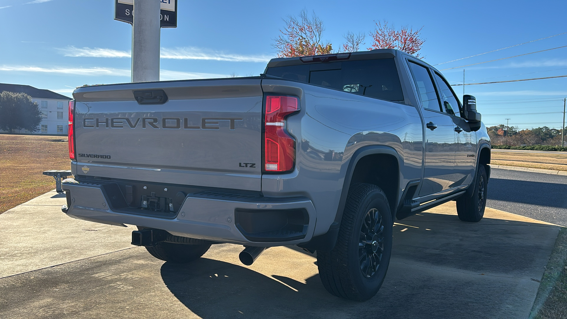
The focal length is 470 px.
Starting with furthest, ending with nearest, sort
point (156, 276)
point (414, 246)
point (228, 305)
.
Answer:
point (414, 246) → point (156, 276) → point (228, 305)

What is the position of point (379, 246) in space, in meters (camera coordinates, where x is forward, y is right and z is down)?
(3.90, 0.80, 0.72)

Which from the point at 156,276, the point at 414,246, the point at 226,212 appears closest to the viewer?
the point at 226,212

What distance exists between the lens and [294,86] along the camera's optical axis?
2906 mm

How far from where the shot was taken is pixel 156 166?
11.0 ft

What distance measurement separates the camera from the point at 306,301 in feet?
12.2

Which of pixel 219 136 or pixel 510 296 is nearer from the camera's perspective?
pixel 219 136

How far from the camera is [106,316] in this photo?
335 cm

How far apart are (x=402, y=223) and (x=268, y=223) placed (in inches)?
181

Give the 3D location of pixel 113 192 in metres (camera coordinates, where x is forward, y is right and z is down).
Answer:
(3.50, -1.27, 0.25)

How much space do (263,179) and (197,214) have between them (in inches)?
19.5

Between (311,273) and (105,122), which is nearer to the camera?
(105,122)

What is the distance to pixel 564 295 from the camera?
12.6ft

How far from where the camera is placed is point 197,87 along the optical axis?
3.08 metres

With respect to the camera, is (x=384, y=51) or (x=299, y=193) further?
(x=384, y=51)

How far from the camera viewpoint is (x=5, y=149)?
26594 millimetres

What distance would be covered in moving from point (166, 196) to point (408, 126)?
2298 millimetres

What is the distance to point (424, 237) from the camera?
239 inches

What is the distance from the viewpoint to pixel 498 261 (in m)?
4.90

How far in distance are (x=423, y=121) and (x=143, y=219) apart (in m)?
2.93

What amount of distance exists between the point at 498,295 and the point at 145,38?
6949 mm

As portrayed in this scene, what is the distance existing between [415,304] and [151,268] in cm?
248

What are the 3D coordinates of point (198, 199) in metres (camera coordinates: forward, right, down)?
(2.97, -0.54, 0.25)
